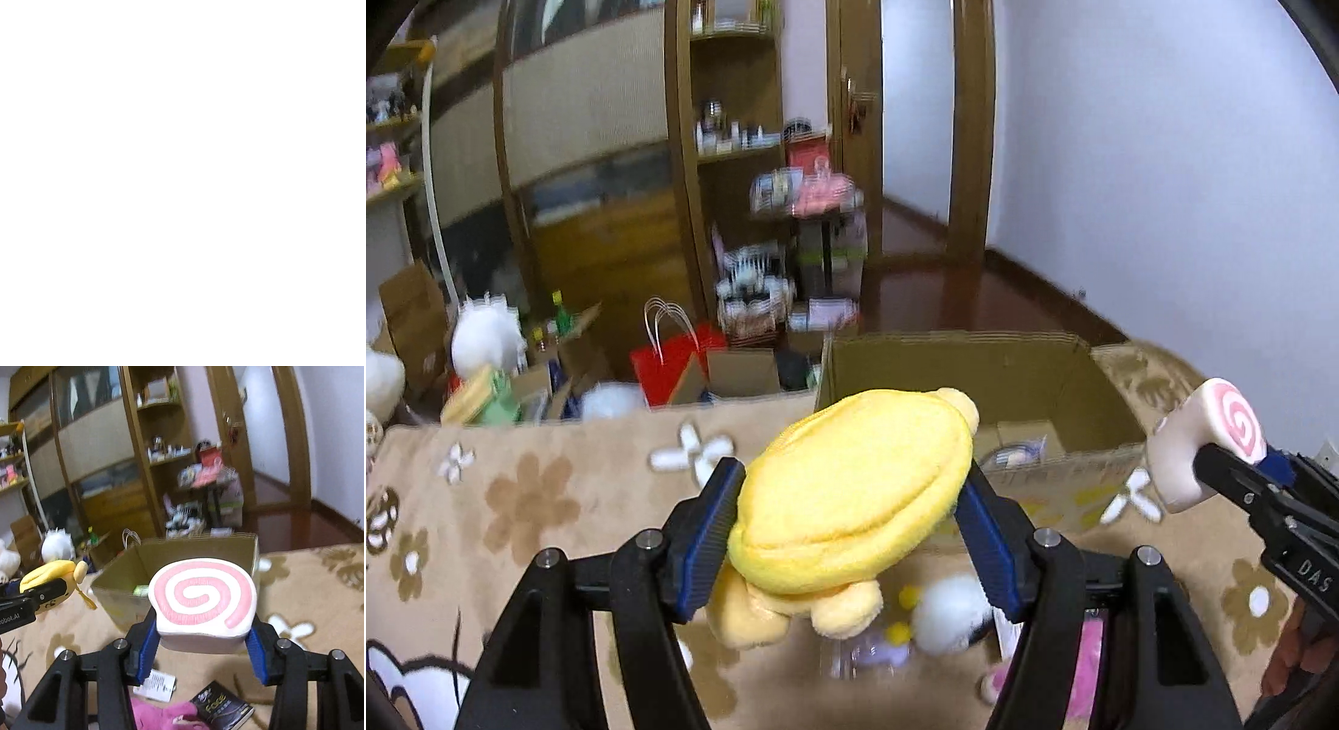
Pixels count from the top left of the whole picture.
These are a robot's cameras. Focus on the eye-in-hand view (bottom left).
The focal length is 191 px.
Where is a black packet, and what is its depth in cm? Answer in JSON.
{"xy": [223, 712], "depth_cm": 15.5}
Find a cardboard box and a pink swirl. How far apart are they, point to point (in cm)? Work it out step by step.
Cardboard box: at (128, 566), depth ≈ 35.6 cm
Pink swirl: at (204, 598), depth ≈ 11.2 cm
Difference in the image plane ≈ 14.6 cm
Depth difference = 35.6 − 11.2 = 24.4 cm
Straight-line distance = √(difference in the image plane² + depth difference²) = √(14.6² + 24.4²) = 28.4 cm
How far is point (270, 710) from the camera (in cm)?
15.7
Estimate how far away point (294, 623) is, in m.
0.26
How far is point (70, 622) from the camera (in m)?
0.35
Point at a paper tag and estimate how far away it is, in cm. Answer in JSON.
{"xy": [157, 685], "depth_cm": 20.5}
